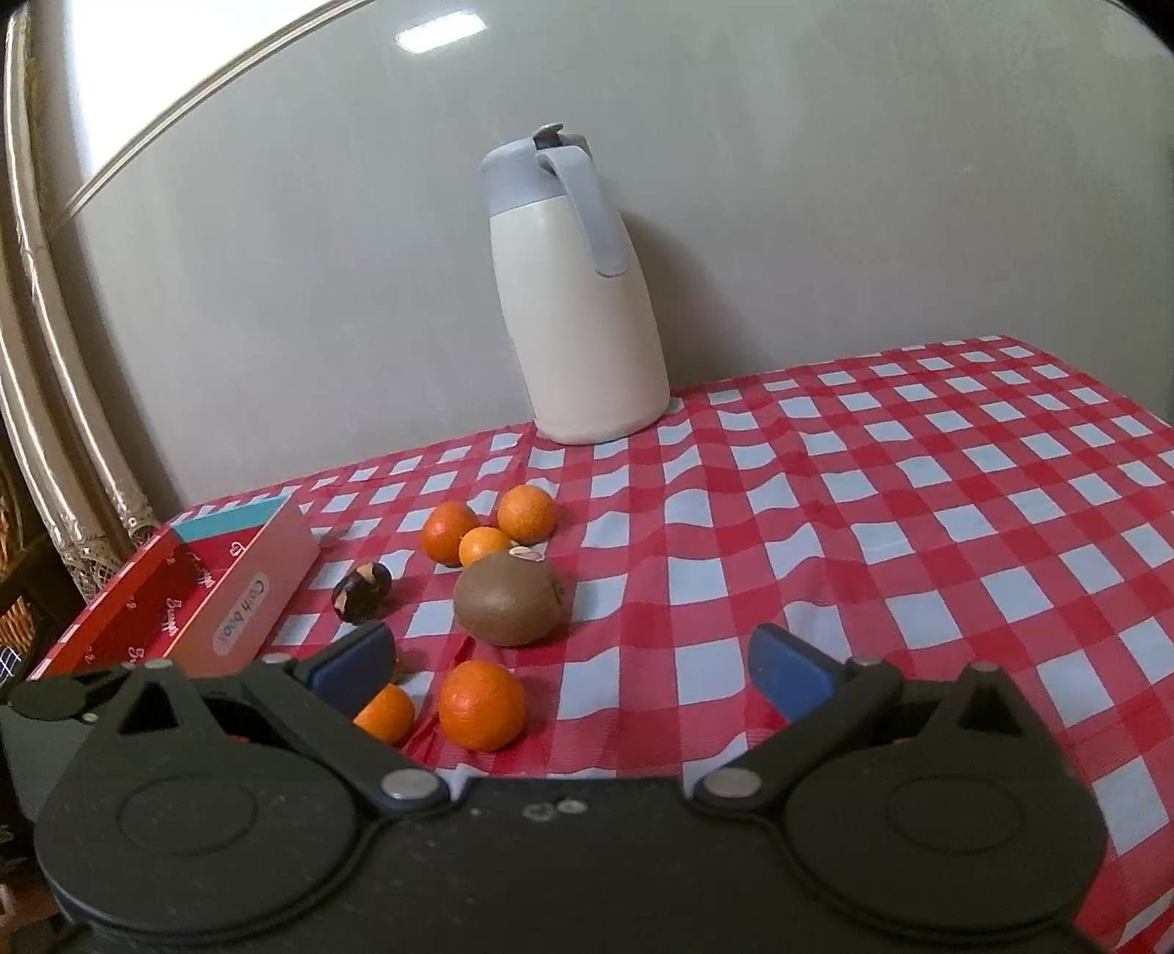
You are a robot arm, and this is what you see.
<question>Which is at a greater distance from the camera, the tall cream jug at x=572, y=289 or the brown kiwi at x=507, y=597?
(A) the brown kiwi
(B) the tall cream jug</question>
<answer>(B) the tall cream jug</answer>
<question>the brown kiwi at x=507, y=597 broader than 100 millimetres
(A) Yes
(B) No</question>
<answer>(B) No</answer>
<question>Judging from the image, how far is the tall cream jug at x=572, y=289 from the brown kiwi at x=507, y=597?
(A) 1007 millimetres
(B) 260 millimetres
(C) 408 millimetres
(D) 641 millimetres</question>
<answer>(B) 260 millimetres</answer>
